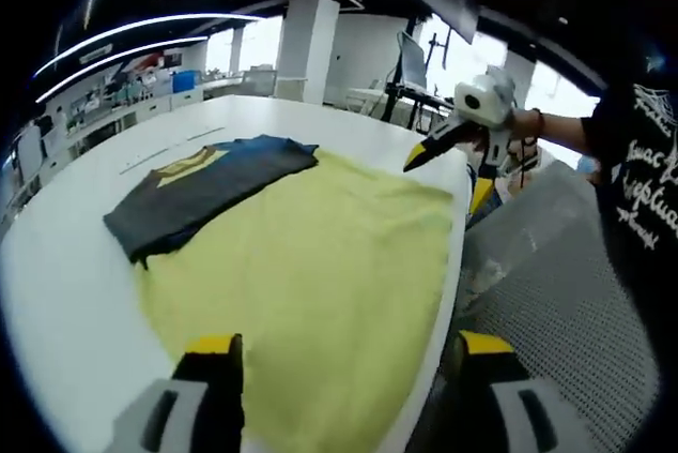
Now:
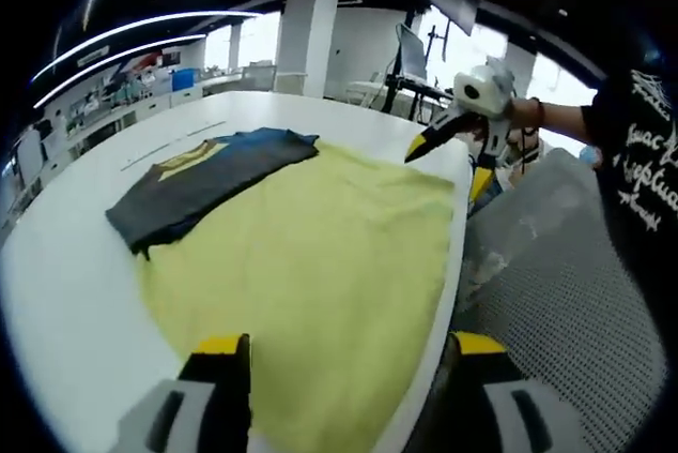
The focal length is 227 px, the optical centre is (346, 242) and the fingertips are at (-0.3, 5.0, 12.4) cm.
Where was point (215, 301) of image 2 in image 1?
[214, 311]
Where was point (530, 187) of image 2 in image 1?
[531, 199]
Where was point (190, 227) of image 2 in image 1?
[189, 237]
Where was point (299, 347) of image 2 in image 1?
[298, 355]
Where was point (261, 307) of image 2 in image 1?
[260, 316]
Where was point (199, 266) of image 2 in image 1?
[198, 276]
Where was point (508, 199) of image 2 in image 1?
[508, 211]
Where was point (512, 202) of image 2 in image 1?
[512, 214]
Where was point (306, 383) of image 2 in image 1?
[305, 389]
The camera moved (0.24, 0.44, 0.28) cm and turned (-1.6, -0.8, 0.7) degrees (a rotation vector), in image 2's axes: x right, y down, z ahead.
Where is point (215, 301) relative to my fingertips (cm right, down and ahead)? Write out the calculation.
In image 1: (214, 311)
Lens distortion: too large to triangulate
Depth: about 14.2 cm
Right of the camera: about -9.6 cm
Down from the camera: about 4.4 cm
Offset = (right, down, depth) - fingertips = (-9.6, 4.4, 14.2) - (-0.3, 5.0, 12.4) = (-9.3, -0.6, 1.8) cm
Between the fingers? no
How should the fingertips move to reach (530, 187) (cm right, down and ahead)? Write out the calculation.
In image 1: (531, 199)
Lens distortion: too large to triangulate
Depth: about 19.2 cm
Right of the camera: about 21.4 cm
Down from the camera: about -6.3 cm
Offset = (right, down, depth) - fingertips = (21.4, -6.3, 19.2) - (-0.3, 5.0, 12.4) = (21.7, -11.3, 6.8) cm
Between the fingers? no
